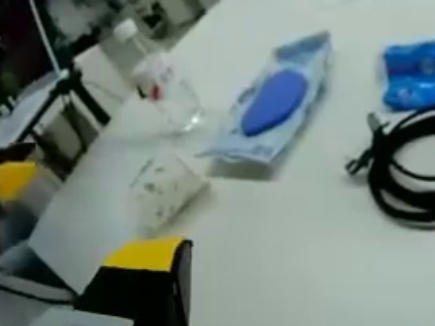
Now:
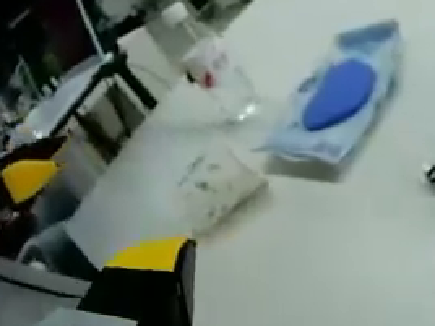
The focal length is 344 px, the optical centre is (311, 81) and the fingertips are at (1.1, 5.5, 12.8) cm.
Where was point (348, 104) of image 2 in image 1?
[280, 110]
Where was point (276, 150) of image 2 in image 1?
[218, 154]
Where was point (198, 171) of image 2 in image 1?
[147, 173]
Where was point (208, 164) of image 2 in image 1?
[156, 167]
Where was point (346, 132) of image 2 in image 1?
[279, 135]
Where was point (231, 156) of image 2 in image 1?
[177, 161]
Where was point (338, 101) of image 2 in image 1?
[272, 108]
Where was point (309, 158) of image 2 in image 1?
[244, 159]
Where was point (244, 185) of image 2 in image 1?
[188, 186]
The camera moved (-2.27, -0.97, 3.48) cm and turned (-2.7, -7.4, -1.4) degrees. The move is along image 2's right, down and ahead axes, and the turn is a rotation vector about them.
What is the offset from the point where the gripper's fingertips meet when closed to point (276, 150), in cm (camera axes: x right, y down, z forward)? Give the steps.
Same point in image 1: (218, 154)
Lens distortion: too large to triangulate
Depth ~ 34.6 cm
Right of the camera ~ -3.6 cm
Down from the camera ~ 7.1 cm
Offset = (right, down, depth) - fingertips = (-3.6, 7.1, 34.6) - (1.1, 5.5, 12.8) = (-4.7, 1.6, 21.8) cm
If I closed now, would that point be between the fingertips? no
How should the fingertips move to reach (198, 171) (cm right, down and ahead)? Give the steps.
Same point in image 1: (147, 173)
Lens distortion: too large to triangulate
Depth ~ 30.9 cm
Right of the camera ~ -10.8 cm
Down from the camera ~ 8.6 cm
Offset = (right, down, depth) - fingertips = (-10.8, 8.6, 30.9) - (1.1, 5.5, 12.8) = (-11.9, 3.1, 18.1) cm
If I closed now, would that point be between the fingertips? no
